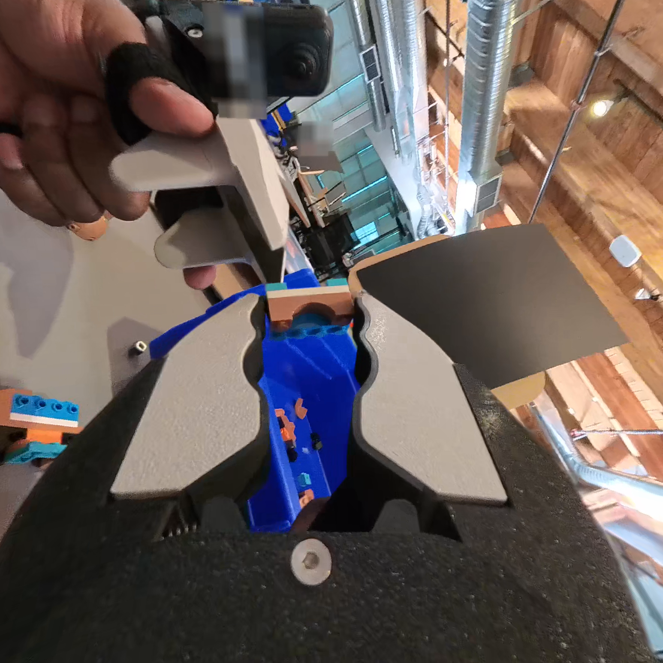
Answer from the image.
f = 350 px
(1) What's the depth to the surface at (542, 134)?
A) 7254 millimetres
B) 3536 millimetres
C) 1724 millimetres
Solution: B
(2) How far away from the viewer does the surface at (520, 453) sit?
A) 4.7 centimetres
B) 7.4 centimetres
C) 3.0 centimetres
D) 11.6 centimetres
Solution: B
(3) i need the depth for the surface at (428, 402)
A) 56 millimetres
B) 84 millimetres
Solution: B
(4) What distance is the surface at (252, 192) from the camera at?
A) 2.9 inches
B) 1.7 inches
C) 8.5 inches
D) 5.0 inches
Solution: D
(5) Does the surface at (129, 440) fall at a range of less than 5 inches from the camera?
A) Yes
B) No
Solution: A
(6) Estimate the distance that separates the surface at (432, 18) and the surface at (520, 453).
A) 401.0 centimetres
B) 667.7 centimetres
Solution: B
